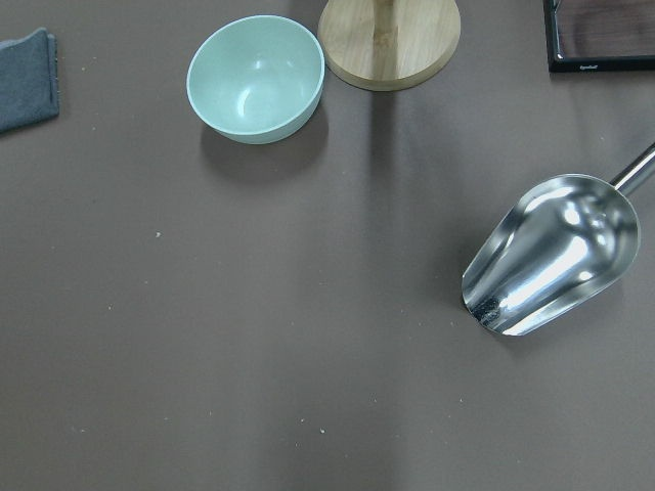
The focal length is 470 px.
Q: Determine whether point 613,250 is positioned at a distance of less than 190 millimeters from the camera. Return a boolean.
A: false
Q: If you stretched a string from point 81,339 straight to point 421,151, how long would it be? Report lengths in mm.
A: 374
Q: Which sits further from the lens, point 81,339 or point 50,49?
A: point 50,49
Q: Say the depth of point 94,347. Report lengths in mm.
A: 450
